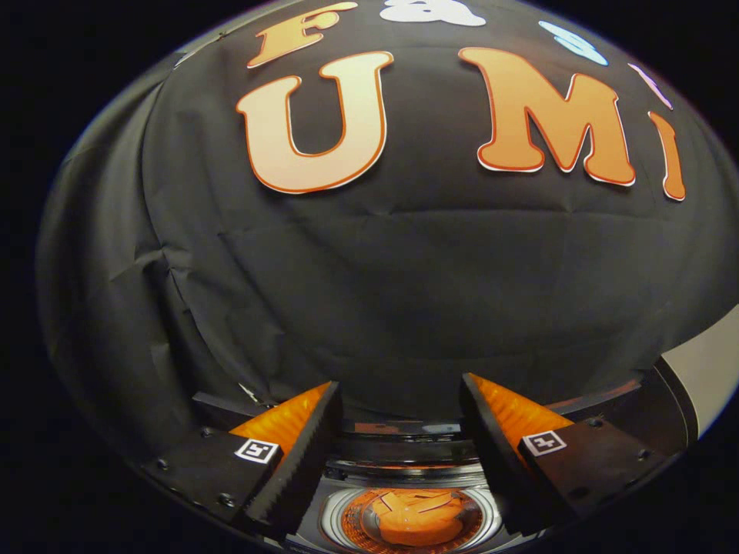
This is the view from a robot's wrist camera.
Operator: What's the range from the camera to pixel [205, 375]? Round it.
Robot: Looks like 53 cm.
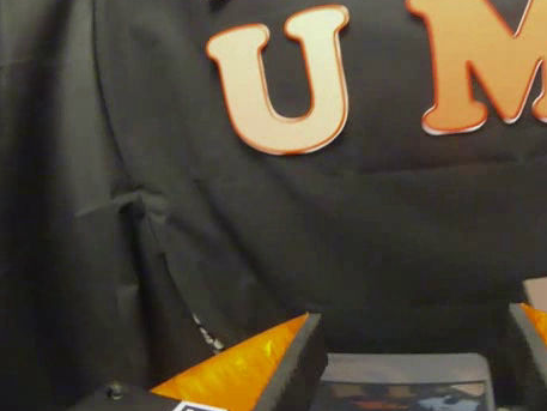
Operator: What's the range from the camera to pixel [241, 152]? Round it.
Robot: Looks like 86 cm.
